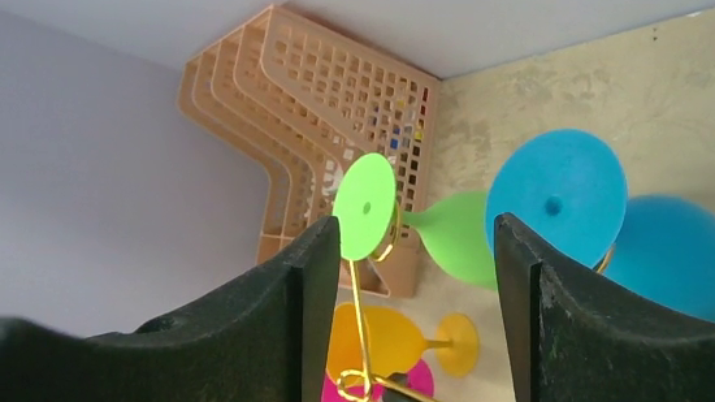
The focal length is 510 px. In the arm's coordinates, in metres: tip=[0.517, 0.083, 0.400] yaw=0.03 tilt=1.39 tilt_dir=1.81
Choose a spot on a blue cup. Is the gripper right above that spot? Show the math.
Blue cup: at (684, 258)
Going straight down, the gripper lands at: (691, 292)
Error right in the picture ≈ 0.003 m
Error up in the picture ≈ 0.017 m
Picture right, in the arm's axes = (cos(yaw), sin(yaw)) = (cos(0.03), sin(0.03)) = (1.000, 0.030)
Picture up, in the arm's axes = (-sin(yaw), cos(yaw)) = (-0.030, 1.000)
Move = error right × picture right + error up × picture up = 0.003 × (1.000, 0.030) + 0.017 × (-0.030, 1.000) = (0.002, 0.017) m
Goal = tip + move = (0.517, 0.083) + (0.002, 0.017) = (0.519, 0.100) m
Length of the move = √(0.002² + 0.017²) = 0.017 m
Lined up (within 0.02 m)? 0.017 < 0.02, so yes
